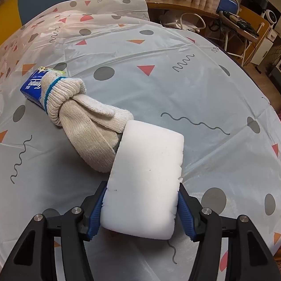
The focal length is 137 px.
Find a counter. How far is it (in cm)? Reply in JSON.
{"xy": [210, 93], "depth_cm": 16.7}
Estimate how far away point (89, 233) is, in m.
0.062
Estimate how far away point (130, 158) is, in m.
0.109
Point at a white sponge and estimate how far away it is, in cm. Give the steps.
Location: (144, 181)
Endpoints: (110, 173), (178, 187)
Size in pixels = sqrt((178 - 110)**2 + (187 - 173)**2) = 69 px
Real size ~ 5.5 cm
Distance = focal length * real size / size in pixels = 137 * 5.5 / 69 = 10.9 cm
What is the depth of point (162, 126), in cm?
14.5
